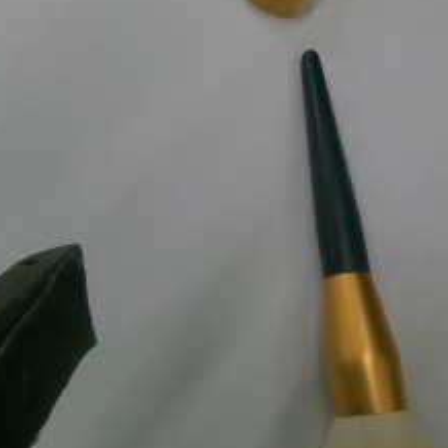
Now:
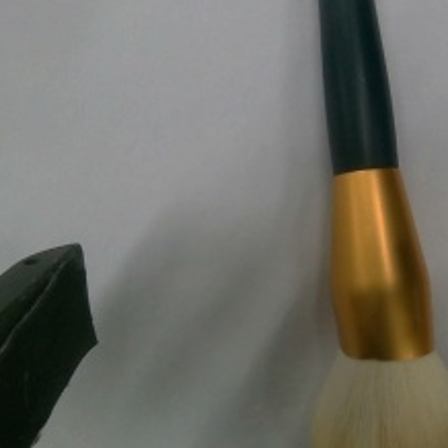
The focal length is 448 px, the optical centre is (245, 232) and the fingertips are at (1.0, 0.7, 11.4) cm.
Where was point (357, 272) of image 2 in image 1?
[343, 349]
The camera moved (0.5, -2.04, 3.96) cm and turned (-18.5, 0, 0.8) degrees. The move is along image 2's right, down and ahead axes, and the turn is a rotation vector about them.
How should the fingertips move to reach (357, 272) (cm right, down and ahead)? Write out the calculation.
Same point in image 1: (343, 349)
Lens distortion: small
Corrected for the turn = (343, 349) rotated by (18.5, 0, -0.8) degrees = (341, 200)
Disparity in y = 200 − 272 = -72 px
Pixels from centre = 200 − 232 = -32 px
Depth = (focal length × move down − pixels from centre × move ahead) / disparity = (448 × (-2.04) − (-32) × 3.96) / (-72) = (-913.92 − (-126.72)) / (-72) = -787.2 / (-72) = 10.9 cm
Right of the camera = (x − centre x) × depth / focal length = (357 − 245) × 10.9 / 448 = 2.7 cm
Down from the camera = (y − centre y) × depth / focal length = (272 − 232) × 10.9 / 448 = 1.0 cm
Offset = (right, down, depth) − fingertips = (2.7, 1.0, 10.9) − (1.0, 0.7, 11.4) = (1.7, 0.3, -0.5) cm
Between the fingers? yes
